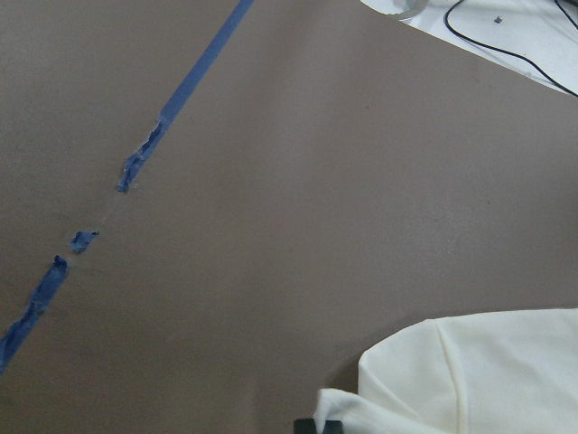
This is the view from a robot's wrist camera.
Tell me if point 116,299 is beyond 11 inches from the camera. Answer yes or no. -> no
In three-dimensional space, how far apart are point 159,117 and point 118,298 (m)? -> 0.119
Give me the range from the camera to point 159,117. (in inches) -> 10.6
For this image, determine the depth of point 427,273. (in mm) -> 258
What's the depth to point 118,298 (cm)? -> 21.2
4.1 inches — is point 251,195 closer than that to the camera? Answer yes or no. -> no
